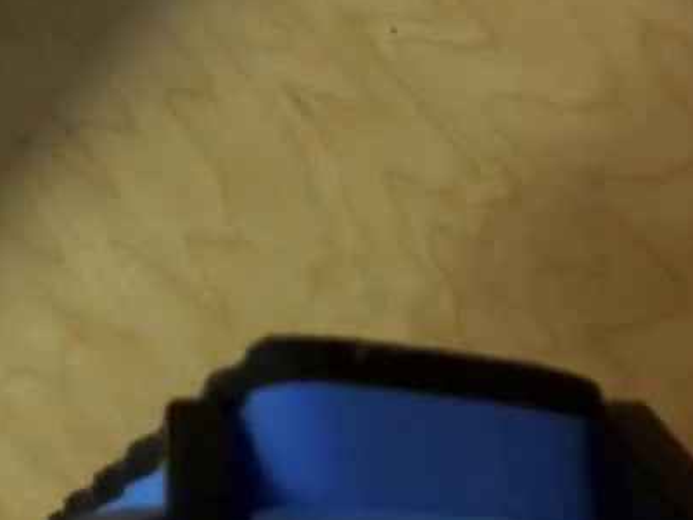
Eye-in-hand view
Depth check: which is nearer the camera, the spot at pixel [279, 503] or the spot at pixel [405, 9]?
The spot at pixel [279, 503]
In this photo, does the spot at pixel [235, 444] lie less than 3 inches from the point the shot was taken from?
No
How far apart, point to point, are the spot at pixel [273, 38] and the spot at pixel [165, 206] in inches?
2.0 inches
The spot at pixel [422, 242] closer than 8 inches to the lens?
No
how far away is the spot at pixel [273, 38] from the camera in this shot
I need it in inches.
12.0 inches
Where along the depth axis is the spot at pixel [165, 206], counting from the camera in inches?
12.6 inches
